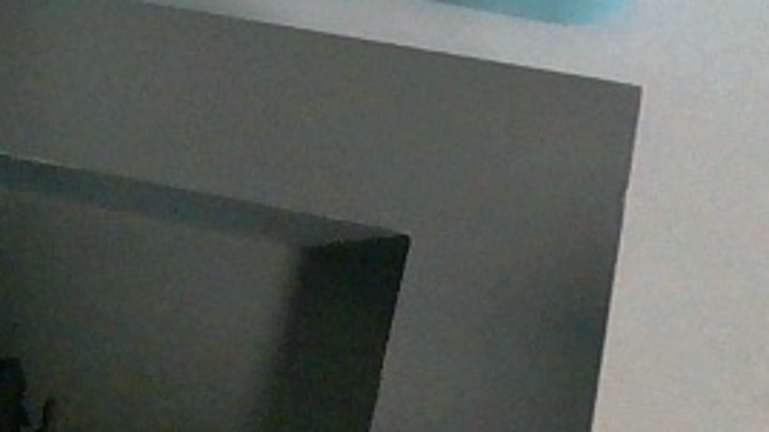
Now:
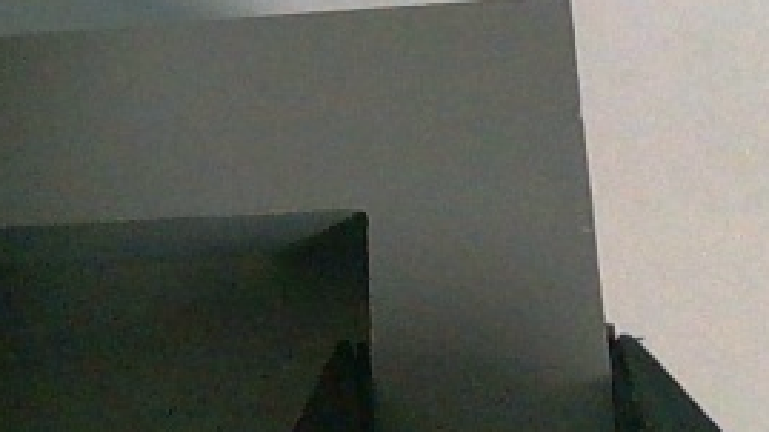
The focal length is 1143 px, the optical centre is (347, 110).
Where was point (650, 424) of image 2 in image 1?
on the gripper
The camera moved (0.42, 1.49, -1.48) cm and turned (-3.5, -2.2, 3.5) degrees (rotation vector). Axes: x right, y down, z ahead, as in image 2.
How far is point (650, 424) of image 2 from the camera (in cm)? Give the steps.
Same point in image 1: it moves with the camera, so can't triangulate
Depth: about 8.4 cm
